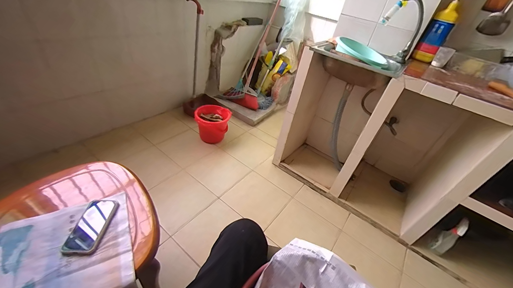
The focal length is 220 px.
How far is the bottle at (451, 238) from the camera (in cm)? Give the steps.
Edge pixels: (467, 218), (433, 252)
Actual size ~ 23.9 cm
Apparent size = sqrt((467 - 433)**2 + (252 - 218)**2) = 48 px
Distance = focal length * actual size / apparent size = 220 * 23.9 / 48 = 109.5 cm
